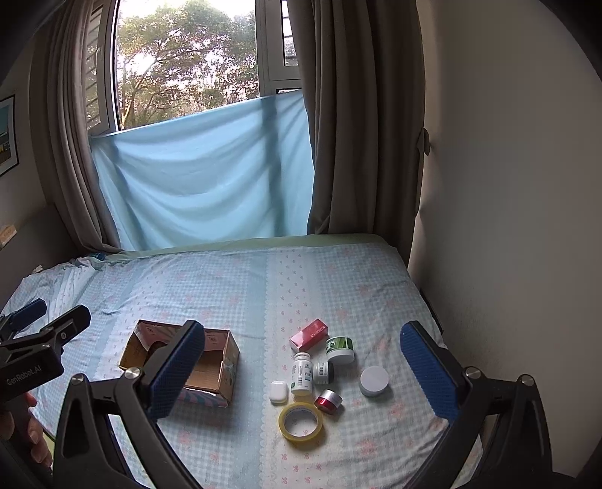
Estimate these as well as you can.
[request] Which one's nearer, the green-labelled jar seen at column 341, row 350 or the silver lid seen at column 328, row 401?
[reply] The silver lid.
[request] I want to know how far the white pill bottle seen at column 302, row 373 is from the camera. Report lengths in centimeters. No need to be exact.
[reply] Approximately 50 cm.
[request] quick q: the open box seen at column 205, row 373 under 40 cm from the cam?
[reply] No.
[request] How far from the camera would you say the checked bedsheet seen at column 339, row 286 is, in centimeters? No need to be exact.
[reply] Approximately 77 cm.
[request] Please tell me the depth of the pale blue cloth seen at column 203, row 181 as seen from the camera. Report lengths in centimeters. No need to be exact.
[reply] Approximately 107 cm.
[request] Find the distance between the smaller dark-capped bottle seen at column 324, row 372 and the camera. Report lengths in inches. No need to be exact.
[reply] Approximately 19 in.
